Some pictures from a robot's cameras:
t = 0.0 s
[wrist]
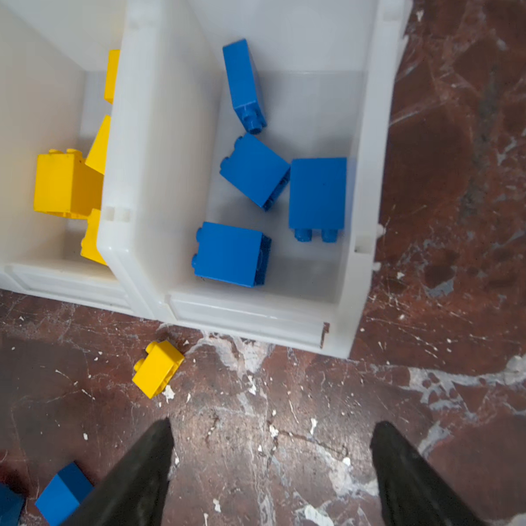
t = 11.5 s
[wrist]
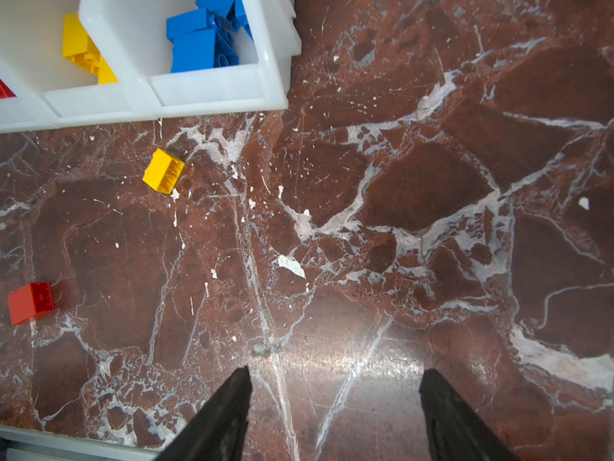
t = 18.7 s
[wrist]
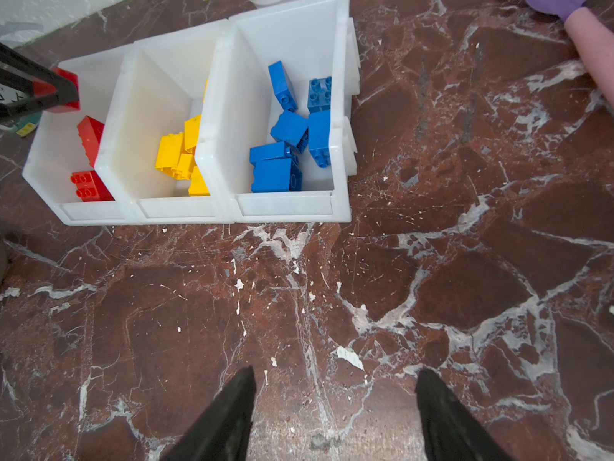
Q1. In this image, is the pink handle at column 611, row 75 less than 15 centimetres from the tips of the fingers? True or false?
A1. false

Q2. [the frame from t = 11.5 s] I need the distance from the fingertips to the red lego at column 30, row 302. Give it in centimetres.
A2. 35.7 centimetres in a straight line.

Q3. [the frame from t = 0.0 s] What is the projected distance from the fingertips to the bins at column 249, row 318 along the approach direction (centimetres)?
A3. Around 7.7 centimetres forward.

